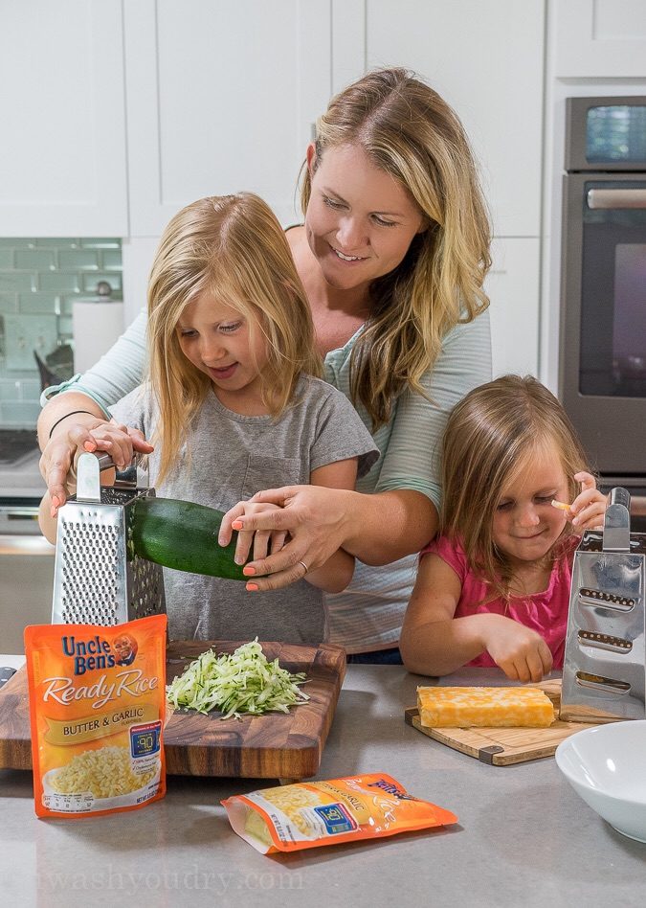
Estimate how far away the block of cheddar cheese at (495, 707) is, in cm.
106.0
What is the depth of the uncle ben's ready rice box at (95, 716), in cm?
87.3
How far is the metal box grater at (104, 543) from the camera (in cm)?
101.7
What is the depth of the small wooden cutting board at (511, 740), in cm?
103.2
